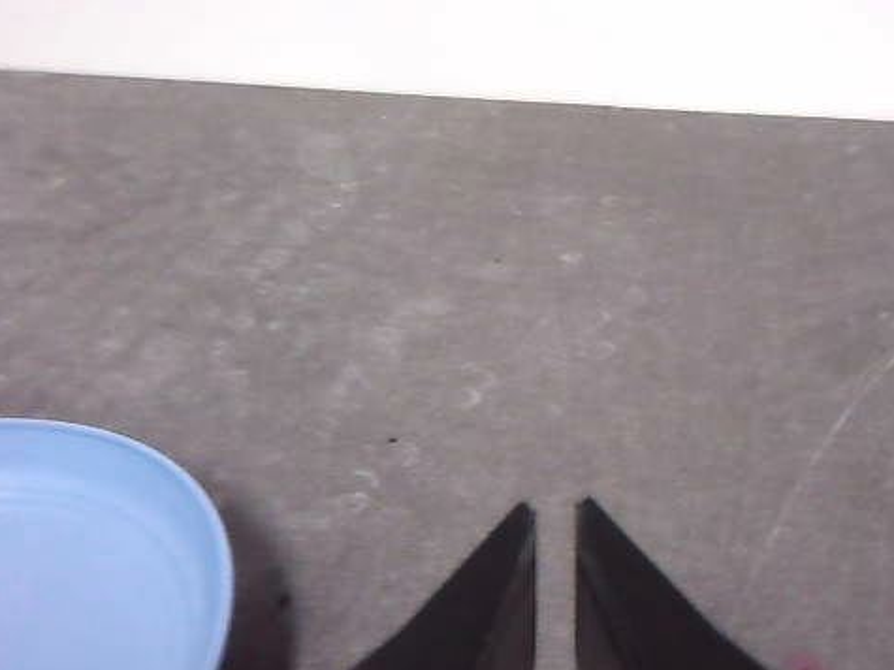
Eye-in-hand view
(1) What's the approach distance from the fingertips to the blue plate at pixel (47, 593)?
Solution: 0.11 m
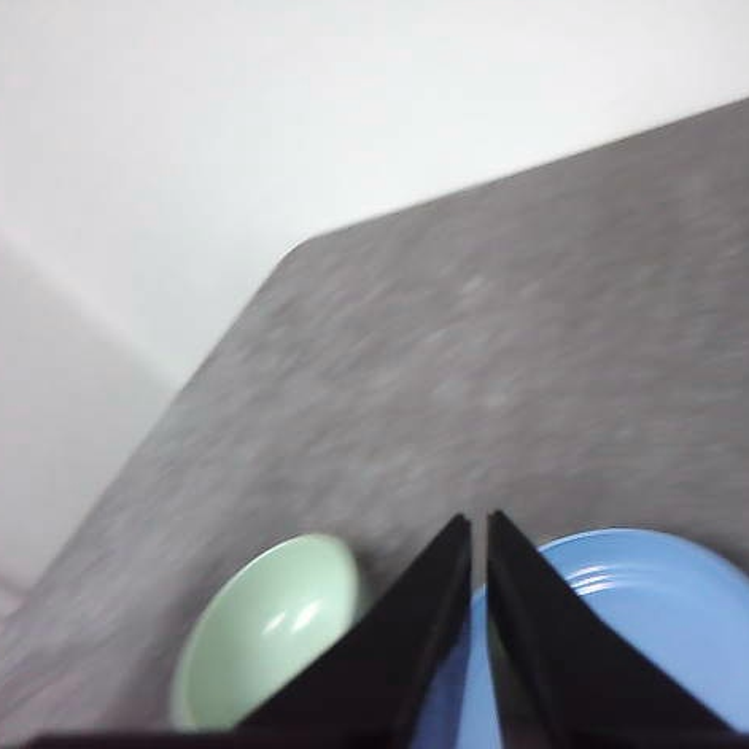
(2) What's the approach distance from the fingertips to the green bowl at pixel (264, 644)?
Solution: 0.29 m
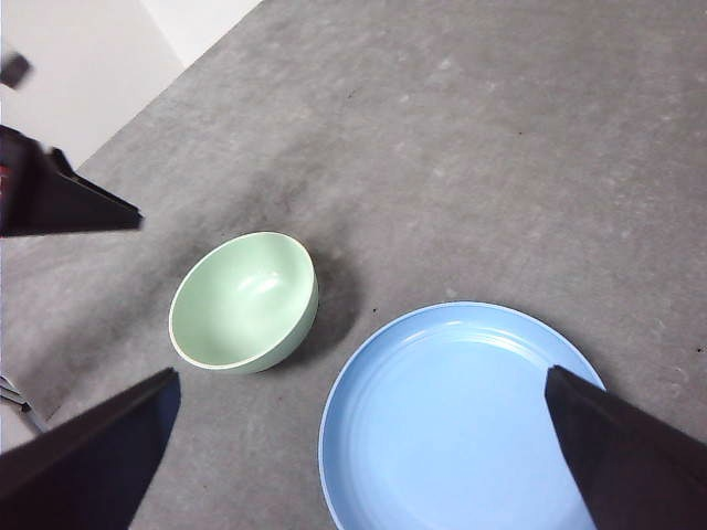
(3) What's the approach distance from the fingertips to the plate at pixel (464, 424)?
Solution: 0.19 m
